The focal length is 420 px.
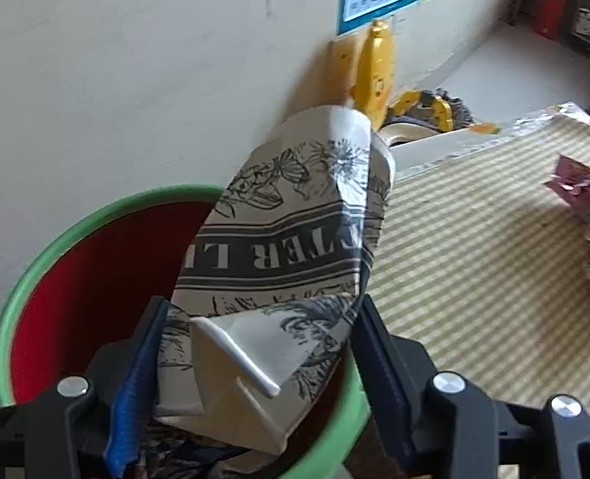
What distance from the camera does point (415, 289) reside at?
1.002 feet

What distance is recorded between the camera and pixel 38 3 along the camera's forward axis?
0.27 meters

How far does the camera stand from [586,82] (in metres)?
1.64

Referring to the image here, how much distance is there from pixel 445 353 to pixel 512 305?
3.02 inches

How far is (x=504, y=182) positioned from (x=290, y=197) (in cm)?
36.5

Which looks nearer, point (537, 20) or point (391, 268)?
point (391, 268)

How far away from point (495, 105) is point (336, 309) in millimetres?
1548

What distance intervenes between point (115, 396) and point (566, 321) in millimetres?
346

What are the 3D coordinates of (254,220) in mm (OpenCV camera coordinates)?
(-10, -5, 106)

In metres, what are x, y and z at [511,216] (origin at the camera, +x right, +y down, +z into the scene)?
(0.209, -0.018, 0.362)

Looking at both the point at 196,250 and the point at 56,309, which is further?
the point at 56,309

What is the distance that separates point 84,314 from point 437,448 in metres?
0.32

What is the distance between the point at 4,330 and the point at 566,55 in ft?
8.49

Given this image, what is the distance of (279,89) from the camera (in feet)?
2.14

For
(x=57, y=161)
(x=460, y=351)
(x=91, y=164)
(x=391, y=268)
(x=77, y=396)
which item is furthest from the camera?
(x=91, y=164)

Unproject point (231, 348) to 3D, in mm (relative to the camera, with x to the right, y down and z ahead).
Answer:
(-13, 23, 83)

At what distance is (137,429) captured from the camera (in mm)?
77

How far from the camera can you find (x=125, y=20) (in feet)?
1.18

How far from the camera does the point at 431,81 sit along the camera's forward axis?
1294 millimetres

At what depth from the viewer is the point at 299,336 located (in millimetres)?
90

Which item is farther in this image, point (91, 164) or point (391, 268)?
point (91, 164)

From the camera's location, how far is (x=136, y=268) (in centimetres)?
33.5

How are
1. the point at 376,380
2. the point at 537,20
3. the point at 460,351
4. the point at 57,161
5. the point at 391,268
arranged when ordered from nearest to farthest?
the point at 376,380
the point at 460,351
the point at 391,268
the point at 57,161
the point at 537,20
